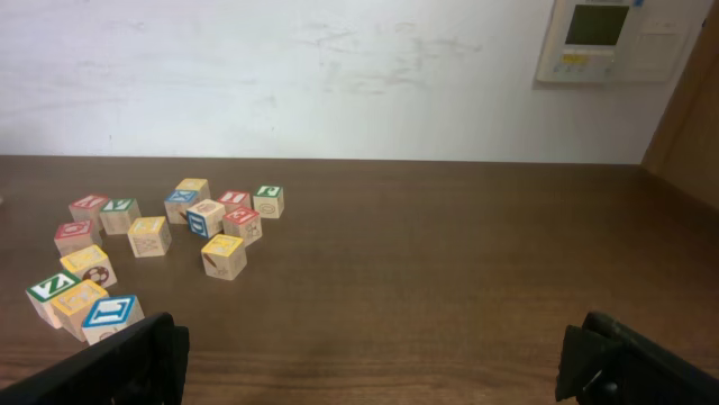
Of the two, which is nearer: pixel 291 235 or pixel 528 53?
pixel 291 235

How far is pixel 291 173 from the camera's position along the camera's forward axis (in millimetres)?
575

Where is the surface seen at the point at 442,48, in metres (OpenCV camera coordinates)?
(0.130, -0.231, 0.551)

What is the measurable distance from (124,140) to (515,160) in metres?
0.667

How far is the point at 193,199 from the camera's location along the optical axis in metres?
0.437

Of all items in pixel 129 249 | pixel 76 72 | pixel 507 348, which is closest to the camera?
pixel 507 348

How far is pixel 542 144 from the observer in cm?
63.9

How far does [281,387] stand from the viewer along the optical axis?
0.262m

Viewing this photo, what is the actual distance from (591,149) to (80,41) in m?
0.838

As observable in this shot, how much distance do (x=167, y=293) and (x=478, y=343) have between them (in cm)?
28.2

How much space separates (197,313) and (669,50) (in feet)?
2.487

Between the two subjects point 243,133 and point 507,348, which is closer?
point 507,348

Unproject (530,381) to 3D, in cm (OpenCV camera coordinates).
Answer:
(13.1, 13.6, 27.2)

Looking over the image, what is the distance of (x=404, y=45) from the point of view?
545 mm

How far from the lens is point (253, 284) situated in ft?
1.162

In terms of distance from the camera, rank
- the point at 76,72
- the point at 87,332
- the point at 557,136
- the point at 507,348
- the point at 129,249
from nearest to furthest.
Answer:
the point at 87,332 → the point at 507,348 → the point at 129,249 → the point at 76,72 → the point at 557,136

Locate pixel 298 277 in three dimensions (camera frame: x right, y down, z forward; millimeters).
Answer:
(-58, 76, 365)

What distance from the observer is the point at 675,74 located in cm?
58.9

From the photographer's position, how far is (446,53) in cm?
55.5

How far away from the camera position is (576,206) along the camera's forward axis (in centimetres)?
51.8

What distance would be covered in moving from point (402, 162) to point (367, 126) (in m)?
0.087

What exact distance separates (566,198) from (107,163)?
2.355 feet

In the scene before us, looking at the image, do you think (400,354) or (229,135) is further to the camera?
(229,135)
